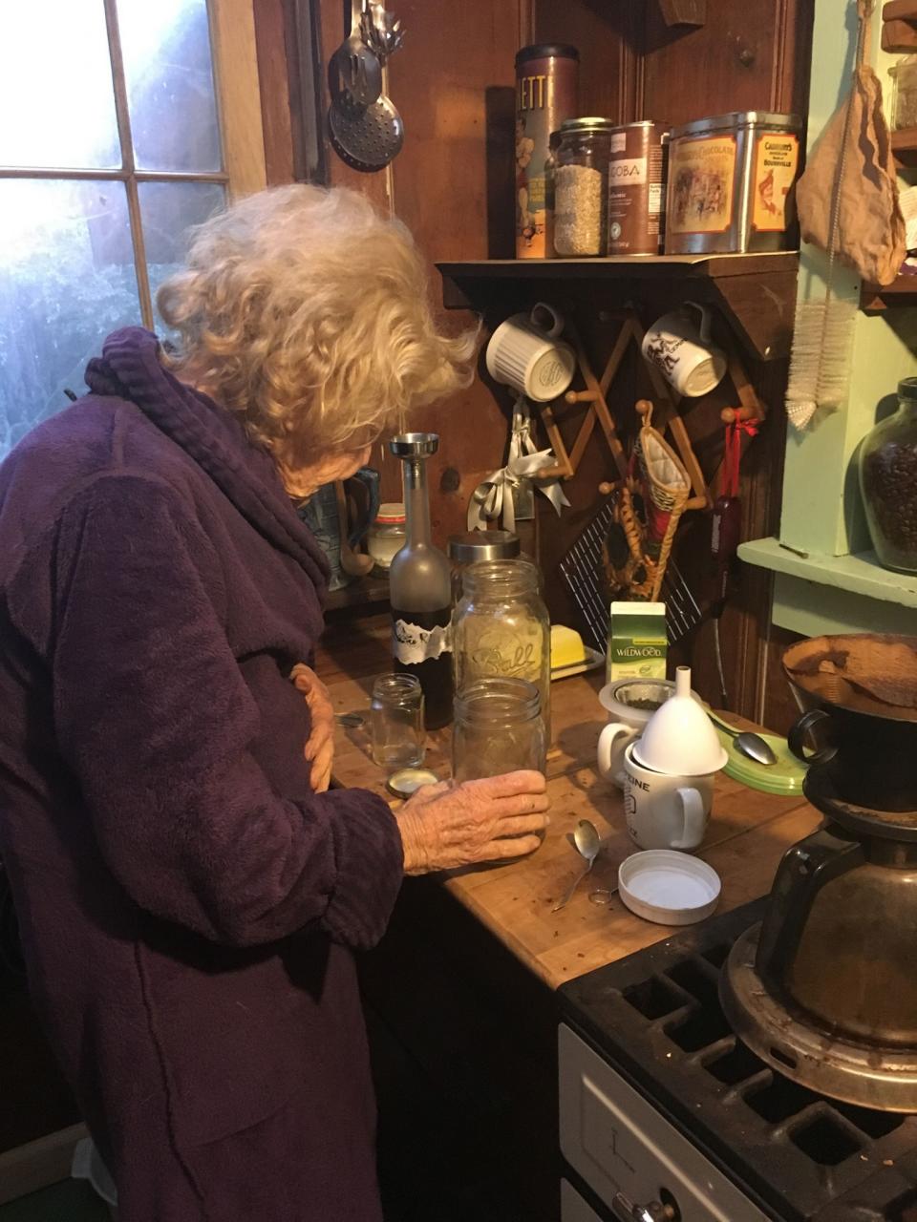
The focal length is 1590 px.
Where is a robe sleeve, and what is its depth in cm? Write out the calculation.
Position in the image: (191, 738)
Opposite edges: (70, 504), (345, 943)
Apparent span = √((345 - 70)² + (943 - 504)²) = 518 px
Actual span ≈ 42.0 cm
Depth = focal length · actual span / apparent span = 1590 · 42.0 / 518 = 128.9 cm
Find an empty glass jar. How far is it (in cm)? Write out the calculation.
Position in the image: (502, 628)
Opposite edges: (489, 561), (548, 741)
Apparent span = √((548 - 489)² + (741 - 561)²) = 189 px
Actual span ≈ 21.1 cm
Depth = focal length · actual span / apparent span = 1590 · 21.1 / 189 = 177.5 cm
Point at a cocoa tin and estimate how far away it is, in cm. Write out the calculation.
Position in the image: (733, 183)
Opposite edges: (690, 253), (774, 115)
Apparent span = √((774 - 690)² + (253 - 115)²) = 162 px
Actual span ≈ 16.9 cm
Depth = focal length · actual span / apparent span = 1590 · 16.9 / 162 = 165.9 cm
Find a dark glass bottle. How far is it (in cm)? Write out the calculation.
Position in the image: (420, 587)
Opposite edges: (411, 432), (431, 728)
Apparent span = √((431 - 411)² + (728 - 432)²) = 297 px
Actual span ≈ 34.2 cm
Depth = focal length · actual span / apparent span = 1590 · 34.2 / 297 = 183.1 cm
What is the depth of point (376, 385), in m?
1.489
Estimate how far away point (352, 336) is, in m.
1.466
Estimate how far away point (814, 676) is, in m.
1.318
